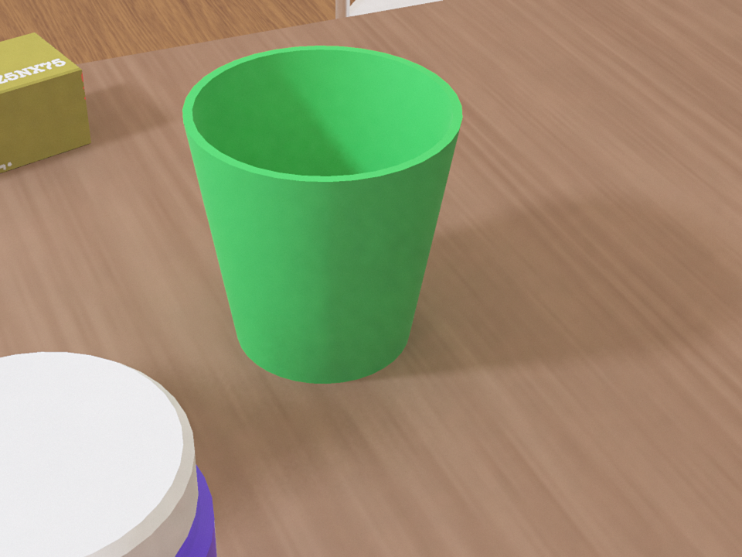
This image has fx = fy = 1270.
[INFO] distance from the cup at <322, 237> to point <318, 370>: 2.4 inches.
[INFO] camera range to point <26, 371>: 9.8 inches.
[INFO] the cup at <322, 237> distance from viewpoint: 14.9 inches.
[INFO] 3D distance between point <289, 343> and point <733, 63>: 12.6 inches.
